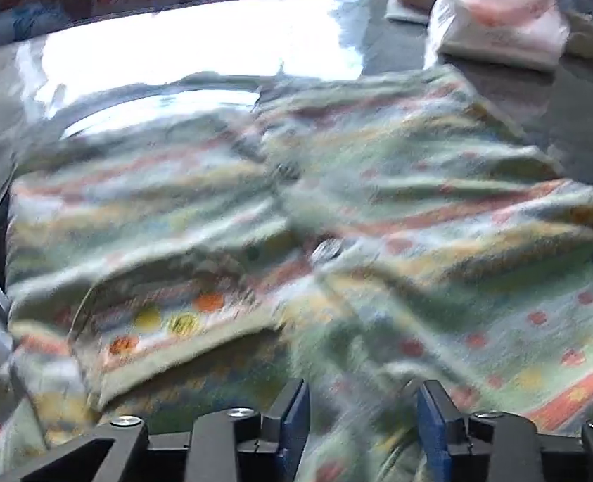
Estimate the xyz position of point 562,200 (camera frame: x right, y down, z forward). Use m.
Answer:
(0.152, -0.025, 0.272)

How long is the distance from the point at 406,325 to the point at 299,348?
0.151 feet

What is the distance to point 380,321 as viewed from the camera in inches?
8.04

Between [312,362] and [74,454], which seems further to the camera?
[312,362]

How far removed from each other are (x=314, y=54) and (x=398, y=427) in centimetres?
36.8

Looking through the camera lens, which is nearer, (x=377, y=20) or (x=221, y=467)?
(x=221, y=467)

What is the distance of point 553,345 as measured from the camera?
209mm

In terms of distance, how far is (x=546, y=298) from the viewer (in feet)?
0.758

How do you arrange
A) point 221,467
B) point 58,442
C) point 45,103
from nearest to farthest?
point 221,467 → point 58,442 → point 45,103

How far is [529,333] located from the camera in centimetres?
21.5

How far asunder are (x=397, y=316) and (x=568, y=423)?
0.268 feet

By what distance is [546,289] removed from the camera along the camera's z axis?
23.5 centimetres

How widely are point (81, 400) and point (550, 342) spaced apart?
0.200 meters

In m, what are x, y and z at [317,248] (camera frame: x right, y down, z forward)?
(0.010, 0.003, 0.259)

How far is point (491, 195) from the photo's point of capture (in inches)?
11.37

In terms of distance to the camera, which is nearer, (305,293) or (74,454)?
(74,454)

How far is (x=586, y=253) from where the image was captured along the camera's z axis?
0.815ft

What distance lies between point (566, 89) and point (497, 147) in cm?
17.9

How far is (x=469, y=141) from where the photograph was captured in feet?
1.092

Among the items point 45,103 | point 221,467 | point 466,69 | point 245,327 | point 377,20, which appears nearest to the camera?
point 221,467

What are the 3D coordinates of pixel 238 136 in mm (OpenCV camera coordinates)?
(-39, -68, 338)

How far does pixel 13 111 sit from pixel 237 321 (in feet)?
1.004

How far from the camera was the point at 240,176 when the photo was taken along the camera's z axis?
306 millimetres
